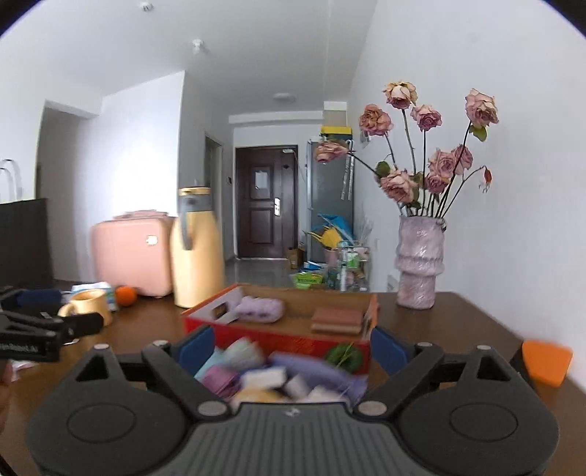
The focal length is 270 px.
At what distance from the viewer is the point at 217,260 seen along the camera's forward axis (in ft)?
2.24

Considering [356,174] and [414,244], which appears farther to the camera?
[356,174]

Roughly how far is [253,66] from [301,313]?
10.058 feet

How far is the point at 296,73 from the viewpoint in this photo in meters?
2.70

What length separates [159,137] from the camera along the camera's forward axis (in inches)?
101.75

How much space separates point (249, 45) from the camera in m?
2.04

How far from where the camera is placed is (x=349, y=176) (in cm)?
303.4

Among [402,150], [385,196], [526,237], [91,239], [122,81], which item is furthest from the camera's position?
[122,81]

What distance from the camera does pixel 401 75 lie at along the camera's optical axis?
3.686ft

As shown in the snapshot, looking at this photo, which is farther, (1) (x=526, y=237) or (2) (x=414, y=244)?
(2) (x=414, y=244)

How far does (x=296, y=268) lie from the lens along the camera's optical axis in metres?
4.29

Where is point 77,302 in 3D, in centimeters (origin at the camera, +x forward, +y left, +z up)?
(46.4, 48.4, -8.4)

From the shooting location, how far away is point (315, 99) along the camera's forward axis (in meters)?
3.56

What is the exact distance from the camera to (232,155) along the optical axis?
4.58m

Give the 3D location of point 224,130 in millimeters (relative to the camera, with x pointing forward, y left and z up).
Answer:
(4088, 1166, 2252)

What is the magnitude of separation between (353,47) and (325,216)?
1.81m

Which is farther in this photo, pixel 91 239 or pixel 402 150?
pixel 402 150

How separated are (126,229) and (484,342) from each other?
3.075ft

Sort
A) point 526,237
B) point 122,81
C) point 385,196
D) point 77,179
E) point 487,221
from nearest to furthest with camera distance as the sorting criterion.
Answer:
point 526,237 < point 487,221 < point 385,196 < point 122,81 < point 77,179

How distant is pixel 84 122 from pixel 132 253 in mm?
3661

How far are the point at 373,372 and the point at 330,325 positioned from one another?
0.15 meters

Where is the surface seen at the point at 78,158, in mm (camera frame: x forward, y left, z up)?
(2661, 2960, 1457)

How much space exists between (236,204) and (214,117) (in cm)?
171.5
